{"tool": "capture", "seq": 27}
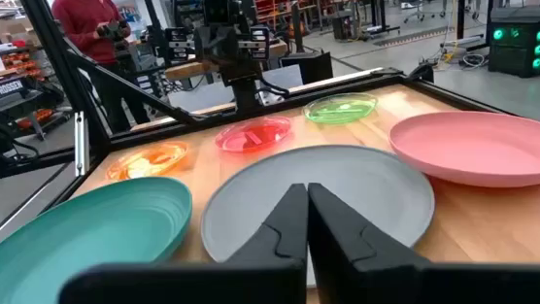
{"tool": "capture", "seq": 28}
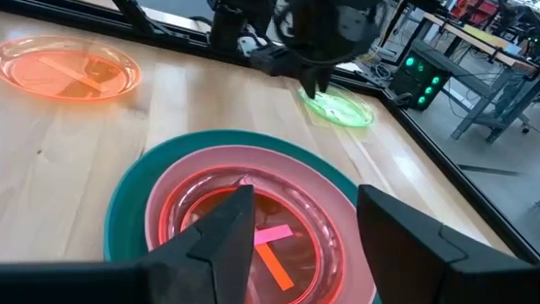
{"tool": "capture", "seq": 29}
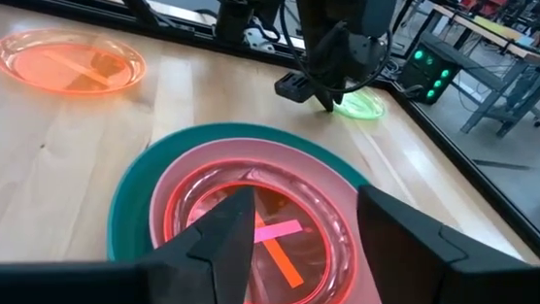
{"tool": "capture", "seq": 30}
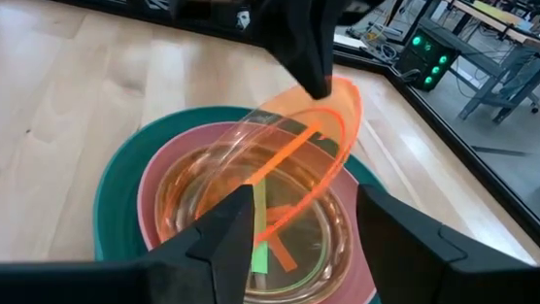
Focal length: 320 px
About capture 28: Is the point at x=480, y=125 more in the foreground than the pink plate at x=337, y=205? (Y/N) N
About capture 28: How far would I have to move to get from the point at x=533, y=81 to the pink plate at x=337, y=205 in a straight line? 152.3 in
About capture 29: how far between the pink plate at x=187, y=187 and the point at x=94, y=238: 3.0 in
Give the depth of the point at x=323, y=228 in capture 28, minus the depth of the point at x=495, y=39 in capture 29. -103.3 in
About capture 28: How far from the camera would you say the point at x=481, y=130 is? 143.4 in
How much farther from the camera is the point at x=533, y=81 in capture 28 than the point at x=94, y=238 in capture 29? 112.7 in
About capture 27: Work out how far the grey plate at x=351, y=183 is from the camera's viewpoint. 15.9 in
